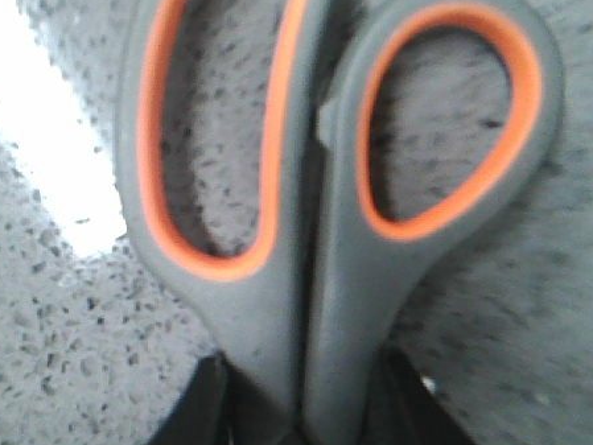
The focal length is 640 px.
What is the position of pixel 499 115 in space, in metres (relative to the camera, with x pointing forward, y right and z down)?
(0.134, 0.042, -0.022)

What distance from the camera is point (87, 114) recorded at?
0.416 ft

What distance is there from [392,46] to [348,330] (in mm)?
52

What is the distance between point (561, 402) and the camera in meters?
0.14

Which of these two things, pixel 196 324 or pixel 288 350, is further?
pixel 196 324

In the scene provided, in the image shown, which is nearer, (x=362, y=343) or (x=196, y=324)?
(x=362, y=343)

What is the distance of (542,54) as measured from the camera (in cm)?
12.2

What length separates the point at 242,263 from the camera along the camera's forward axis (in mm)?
113

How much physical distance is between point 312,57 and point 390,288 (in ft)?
0.14

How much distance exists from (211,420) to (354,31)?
0.08m

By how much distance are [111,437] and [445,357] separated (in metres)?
0.07

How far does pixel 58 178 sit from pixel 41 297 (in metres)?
0.02

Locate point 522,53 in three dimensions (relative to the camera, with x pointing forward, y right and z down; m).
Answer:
(0.123, 0.043, -0.032)

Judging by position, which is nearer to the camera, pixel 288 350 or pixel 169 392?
pixel 288 350

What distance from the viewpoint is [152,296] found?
0.434ft

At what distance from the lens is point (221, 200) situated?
12.8 centimetres

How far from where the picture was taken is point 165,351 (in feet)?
0.44

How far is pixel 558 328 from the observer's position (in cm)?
14.0

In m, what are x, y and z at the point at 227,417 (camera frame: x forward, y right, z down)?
(0.100, -0.011, 0.030)

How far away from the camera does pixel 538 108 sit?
12.3 centimetres

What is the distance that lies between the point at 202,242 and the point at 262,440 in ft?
0.13
